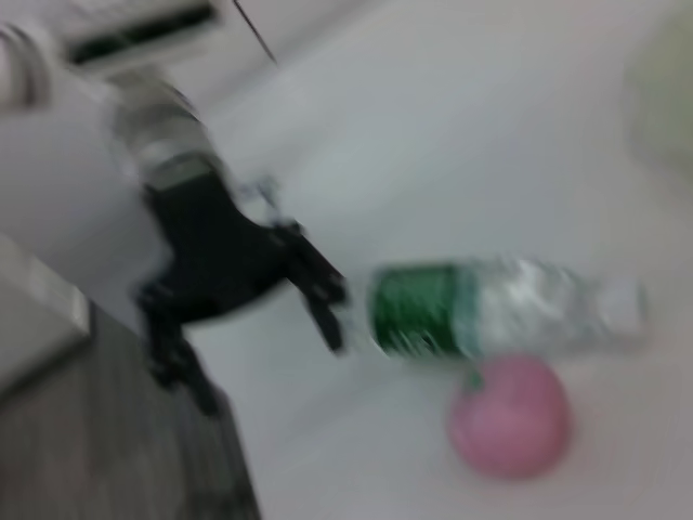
What distance separates the spot at x=500, y=172 from the bottle at x=498, y=309? Use centimetres. Leave out the unit.

15.7

The spot at x=33, y=192 and the spot at x=128, y=407: distance? Use centimetres. Leave out the unit.

87.7

Could you work out the distance between the spot at x=375, y=378 and the spot at x=132, y=247? Use centimetres. Leave out the unit.

57.1

How far back from the lens is the bottle at x=498, y=309? Use centimetres. Leave out the unit.

35.8

Depth ordering question: the spot at x=500, y=172 in front of the spot at x=408, y=35 relative to the camera?

yep

Distance of the spot at x=270, y=353 from the lens? Use centimetres. Leave out the unit.

47.6

